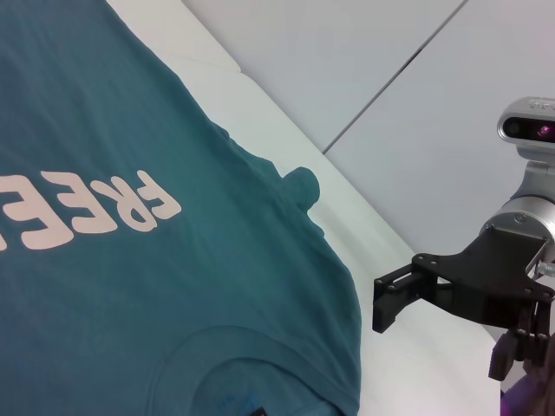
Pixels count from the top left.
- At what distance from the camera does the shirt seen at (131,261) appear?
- It's roughly 33.6 centimeters from the lens.
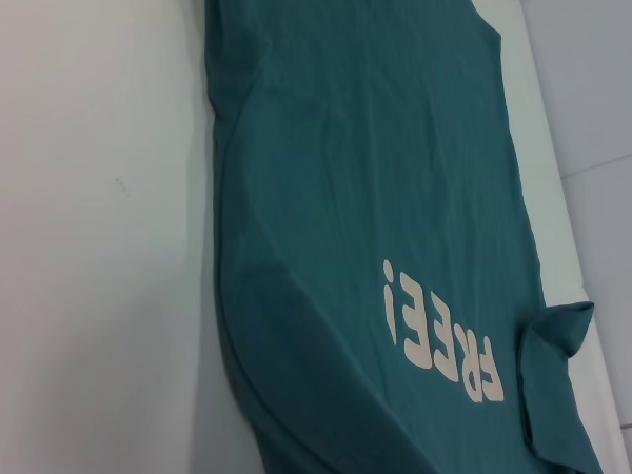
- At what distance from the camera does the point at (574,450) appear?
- It's roughly 51.7 centimeters from the lens.
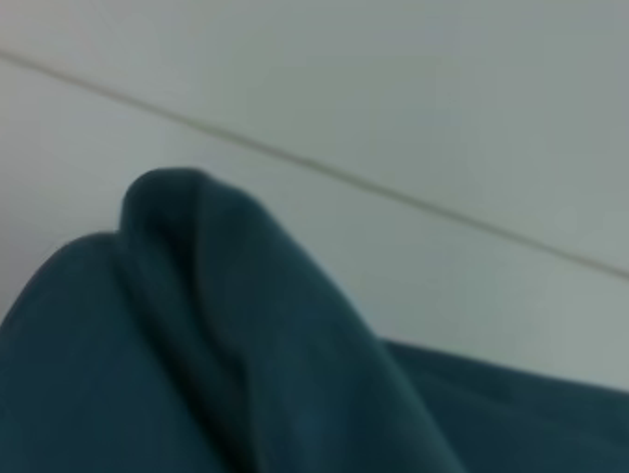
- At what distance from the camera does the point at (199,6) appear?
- It's roughly 38.9 centimeters from the lens.
